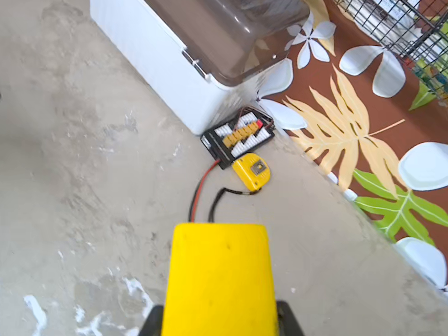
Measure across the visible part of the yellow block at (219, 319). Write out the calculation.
Actual span ~ 2.9 cm
Edges: (163, 318), (277, 321)
Span in pixels = sqrt((277 - 163)**2 + (321 - 318)**2) = 114 px
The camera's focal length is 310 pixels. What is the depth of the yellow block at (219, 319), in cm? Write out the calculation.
Depth = focal length * actual span / span in pixels = 310 * 2.9 / 114 = 7.9 cm
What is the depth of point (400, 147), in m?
0.534
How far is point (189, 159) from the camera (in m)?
0.507
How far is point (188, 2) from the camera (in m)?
0.413
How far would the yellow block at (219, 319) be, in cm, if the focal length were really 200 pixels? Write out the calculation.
Depth = focal length * actual span / span in pixels = 200 * 2.9 / 114 = 5.1 cm
